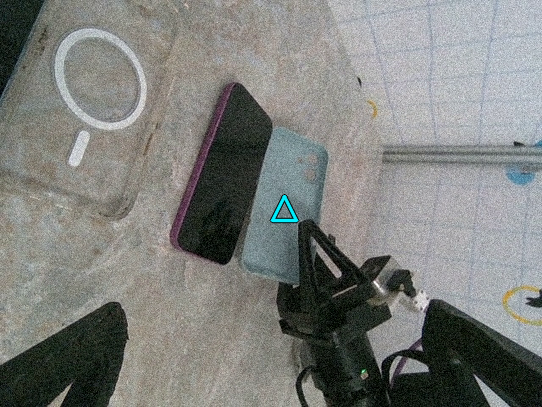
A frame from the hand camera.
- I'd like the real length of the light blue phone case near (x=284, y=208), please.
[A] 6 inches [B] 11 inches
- [A]
